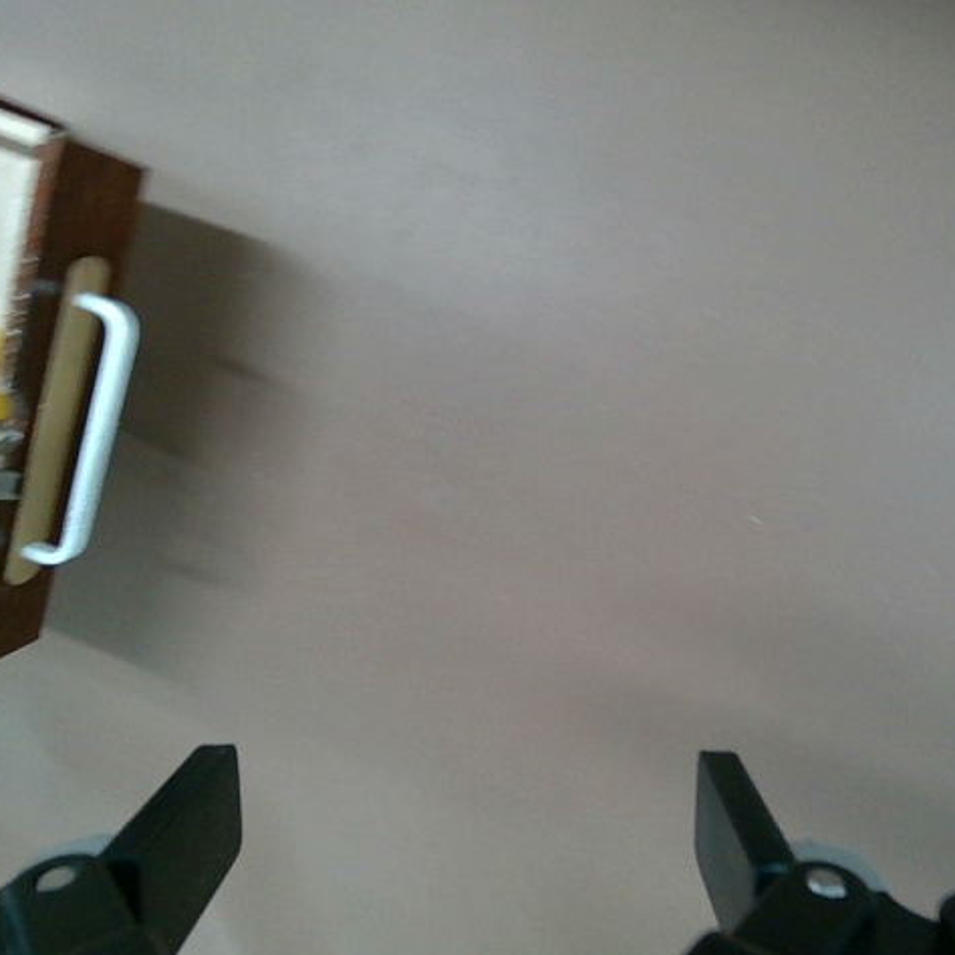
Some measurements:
Prompt: Which way does the white handle travel if it's shoved inward, toward the photo's middle, right or left?
Options: right | left
Response: right

Prompt: If every pixel's y were replaced by height minus y, which side would the white handle land on, right or left?
Options: right | left
Response: left

